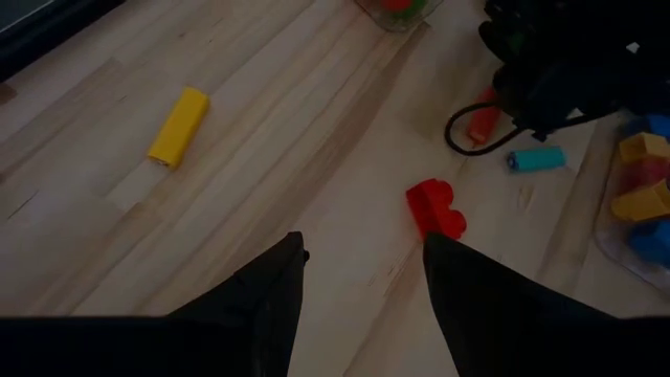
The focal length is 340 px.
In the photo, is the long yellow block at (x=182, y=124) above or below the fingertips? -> Above.
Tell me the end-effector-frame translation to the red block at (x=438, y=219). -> 8.5 cm right / 8.0 cm down / 19.9 cm forward.
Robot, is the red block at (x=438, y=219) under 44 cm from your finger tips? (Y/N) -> Y.
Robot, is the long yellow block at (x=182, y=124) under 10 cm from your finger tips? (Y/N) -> N.
